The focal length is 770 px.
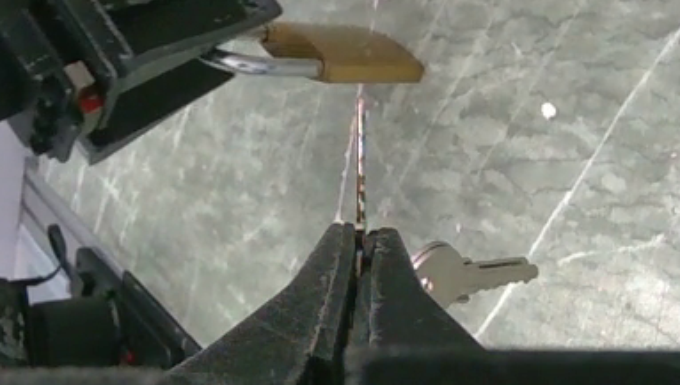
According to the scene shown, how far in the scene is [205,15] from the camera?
30.4 centimetres

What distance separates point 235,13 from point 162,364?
32.5cm

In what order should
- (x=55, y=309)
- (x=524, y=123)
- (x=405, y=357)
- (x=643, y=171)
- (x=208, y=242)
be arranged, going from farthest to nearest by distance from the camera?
(x=55, y=309) → (x=208, y=242) → (x=524, y=123) → (x=643, y=171) → (x=405, y=357)

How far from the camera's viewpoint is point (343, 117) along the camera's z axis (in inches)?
15.71

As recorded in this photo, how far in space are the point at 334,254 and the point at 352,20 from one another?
0.925ft

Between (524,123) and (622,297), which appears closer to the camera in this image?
(622,297)

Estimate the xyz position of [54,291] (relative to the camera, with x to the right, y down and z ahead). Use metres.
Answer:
(-0.267, 0.092, 0.751)

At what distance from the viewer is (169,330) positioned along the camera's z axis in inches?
22.27

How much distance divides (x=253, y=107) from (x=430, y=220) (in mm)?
167

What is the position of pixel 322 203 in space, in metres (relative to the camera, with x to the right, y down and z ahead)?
(-0.009, 0.005, 0.417)

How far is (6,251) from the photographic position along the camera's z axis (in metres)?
0.87

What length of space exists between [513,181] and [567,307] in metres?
0.05

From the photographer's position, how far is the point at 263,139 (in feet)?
1.52

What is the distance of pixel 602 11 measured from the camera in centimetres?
27.1

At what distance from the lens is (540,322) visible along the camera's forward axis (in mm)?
301

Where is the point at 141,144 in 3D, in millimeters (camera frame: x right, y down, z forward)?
(-153, -38, 607)

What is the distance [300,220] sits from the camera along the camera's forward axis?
0.43 m

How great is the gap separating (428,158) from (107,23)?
0.15 metres

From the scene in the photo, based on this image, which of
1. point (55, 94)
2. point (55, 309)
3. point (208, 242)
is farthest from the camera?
point (55, 309)

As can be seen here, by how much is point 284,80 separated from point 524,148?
179 mm

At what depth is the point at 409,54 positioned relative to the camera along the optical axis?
0.35 meters

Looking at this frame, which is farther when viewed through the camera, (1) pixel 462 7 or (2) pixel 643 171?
(1) pixel 462 7

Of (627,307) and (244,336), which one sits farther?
(627,307)
